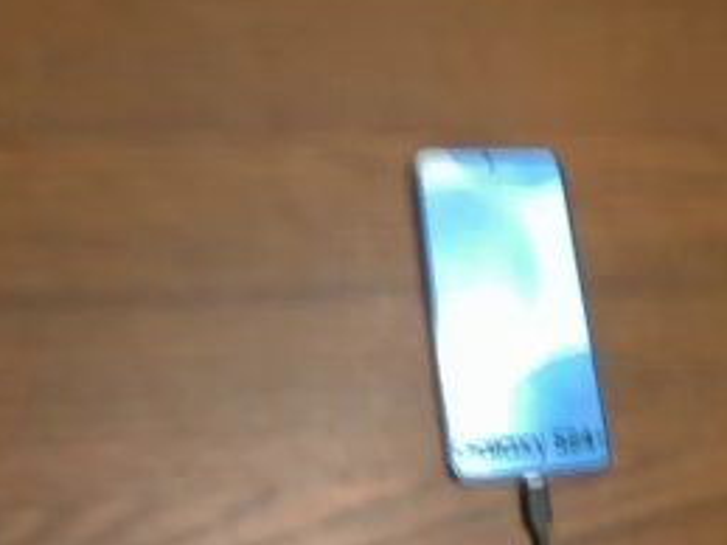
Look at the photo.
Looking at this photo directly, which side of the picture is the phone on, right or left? right
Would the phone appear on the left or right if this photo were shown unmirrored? right
